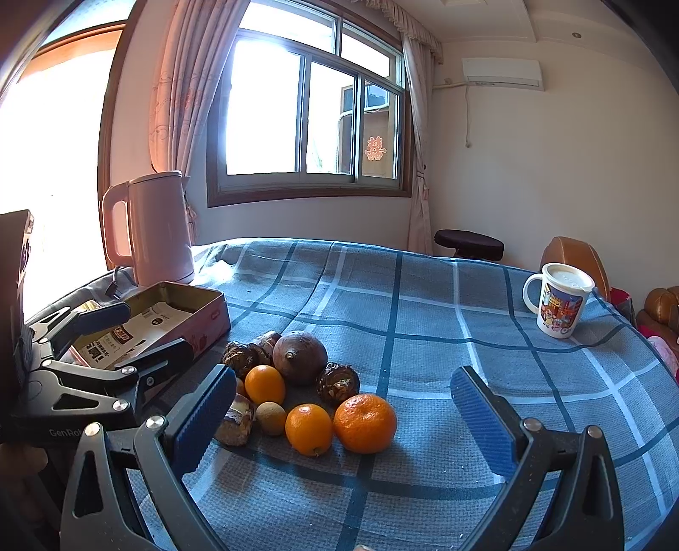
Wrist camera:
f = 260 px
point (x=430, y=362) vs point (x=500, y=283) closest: point (x=430, y=362)
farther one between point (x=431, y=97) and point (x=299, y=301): point (x=431, y=97)
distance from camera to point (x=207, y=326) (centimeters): 28
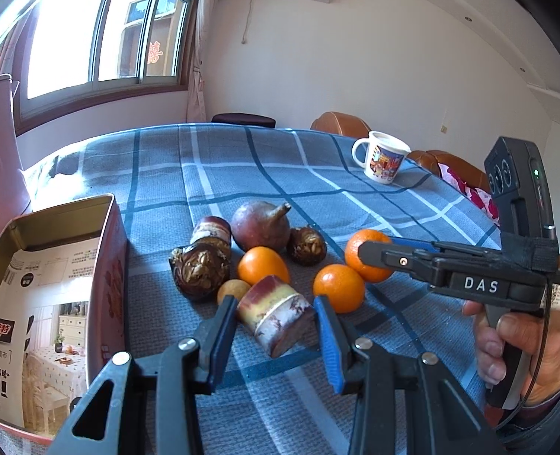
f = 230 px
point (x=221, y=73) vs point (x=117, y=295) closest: point (x=117, y=295)
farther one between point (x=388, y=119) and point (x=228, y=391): point (x=388, y=119)
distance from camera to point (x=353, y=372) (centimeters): 6
